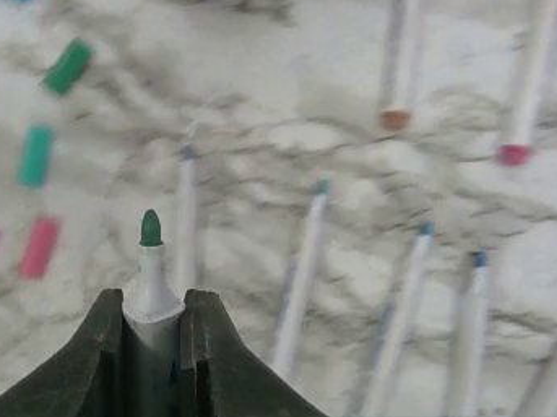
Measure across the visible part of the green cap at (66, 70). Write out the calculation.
Physical span ≈ 2.9 cm
Endpoints: (52, 90), (86, 44)
Apparent span = √((86 − 52)² + (90 − 44)²) = 57 px
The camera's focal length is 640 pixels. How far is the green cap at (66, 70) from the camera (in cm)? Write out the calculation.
Depth = focal length × physical span / apparent span = 640 × 2.9 / 57 = 32.6 cm
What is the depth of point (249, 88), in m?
0.312
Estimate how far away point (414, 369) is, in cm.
29.3
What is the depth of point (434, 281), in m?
0.292
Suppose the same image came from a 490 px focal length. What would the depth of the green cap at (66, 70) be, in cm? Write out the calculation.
Depth = focal length × physical span / apparent span = 490 × 2.9 / 57 = 24.9 cm
